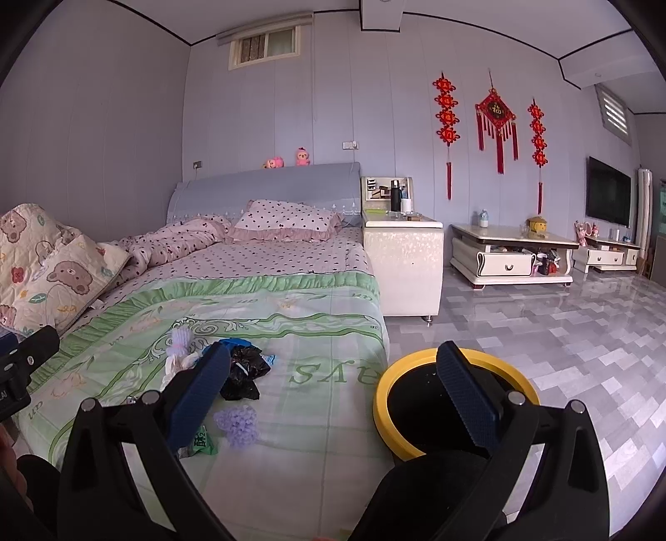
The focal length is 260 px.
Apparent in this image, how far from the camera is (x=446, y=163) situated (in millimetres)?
2244

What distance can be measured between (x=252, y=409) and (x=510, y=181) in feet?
9.886

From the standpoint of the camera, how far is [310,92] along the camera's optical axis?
215.3 centimetres

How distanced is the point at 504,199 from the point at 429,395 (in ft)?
8.803

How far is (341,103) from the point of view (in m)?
2.168

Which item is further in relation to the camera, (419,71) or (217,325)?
(419,71)

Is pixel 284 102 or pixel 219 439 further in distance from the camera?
pixel 284 102

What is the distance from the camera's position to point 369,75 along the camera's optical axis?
6.700ft

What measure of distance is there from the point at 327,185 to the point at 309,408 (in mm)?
2037

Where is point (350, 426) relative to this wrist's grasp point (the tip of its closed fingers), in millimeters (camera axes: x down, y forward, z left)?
(185, 184, -21)

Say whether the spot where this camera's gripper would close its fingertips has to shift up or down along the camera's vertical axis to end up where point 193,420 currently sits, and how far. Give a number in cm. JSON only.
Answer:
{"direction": "down", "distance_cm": 1.7}

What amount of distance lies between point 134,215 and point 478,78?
12.472 ft

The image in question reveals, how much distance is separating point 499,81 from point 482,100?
0.434 meters

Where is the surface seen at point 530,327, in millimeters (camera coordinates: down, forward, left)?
(372, 1266, -1272)

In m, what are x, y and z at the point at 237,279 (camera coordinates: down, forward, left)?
(0.038, 1.007, 0.400)

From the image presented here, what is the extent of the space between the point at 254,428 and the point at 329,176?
2177mm

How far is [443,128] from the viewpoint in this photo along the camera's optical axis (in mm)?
2133

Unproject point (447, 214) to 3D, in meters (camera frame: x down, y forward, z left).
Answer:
(-0.573, 2.393, -1.152)

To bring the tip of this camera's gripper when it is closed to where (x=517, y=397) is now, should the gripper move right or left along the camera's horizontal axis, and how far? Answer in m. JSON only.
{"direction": "right", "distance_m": 0.061}

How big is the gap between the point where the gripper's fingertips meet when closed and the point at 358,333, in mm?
436

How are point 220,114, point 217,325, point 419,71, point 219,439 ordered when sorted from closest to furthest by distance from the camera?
point 219,439, point 217,325, point 419,71, point 220,114

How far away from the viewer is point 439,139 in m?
2.175

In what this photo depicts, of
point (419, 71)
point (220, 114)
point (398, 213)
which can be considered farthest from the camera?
point (220, 114)

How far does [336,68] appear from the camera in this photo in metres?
2.045

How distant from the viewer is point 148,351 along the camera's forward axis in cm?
48.9

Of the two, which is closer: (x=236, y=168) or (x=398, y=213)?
(x=398, y=213)

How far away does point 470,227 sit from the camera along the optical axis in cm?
218.7
